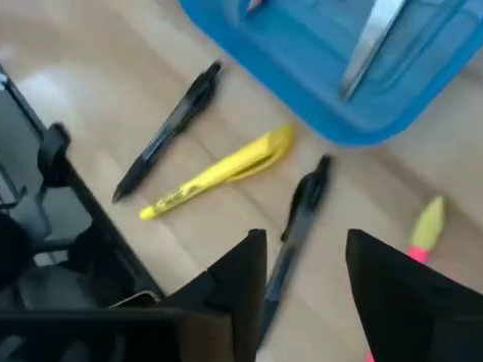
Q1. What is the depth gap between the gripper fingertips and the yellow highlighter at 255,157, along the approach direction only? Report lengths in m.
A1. About 0.093 metres

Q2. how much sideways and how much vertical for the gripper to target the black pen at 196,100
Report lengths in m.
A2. Left by 0.062 metres, up by 0.031 metres

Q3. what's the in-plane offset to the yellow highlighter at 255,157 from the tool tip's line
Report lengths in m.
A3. Left by 0.022 metres, up by 0.002 metres

